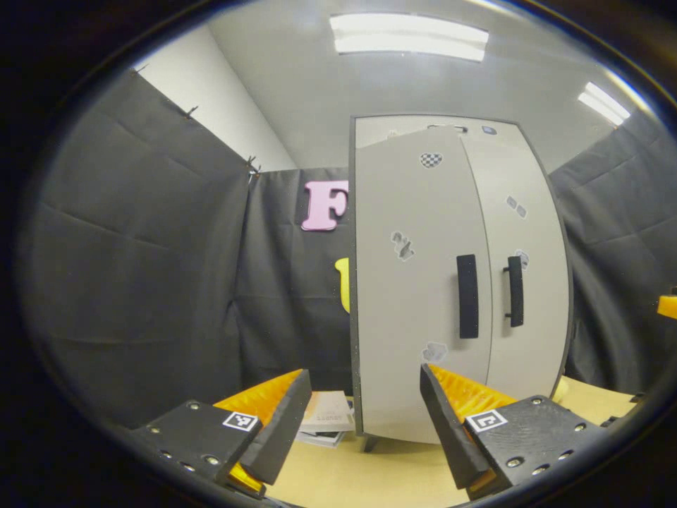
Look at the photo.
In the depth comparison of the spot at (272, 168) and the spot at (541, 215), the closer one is the spot at (541, 215).
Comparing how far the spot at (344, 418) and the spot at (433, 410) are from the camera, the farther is the spot at (344, 418).
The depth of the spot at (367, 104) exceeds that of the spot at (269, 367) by 84.2 cm.
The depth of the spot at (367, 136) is 54.6 cm.
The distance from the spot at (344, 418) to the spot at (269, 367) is 56.9 cm.
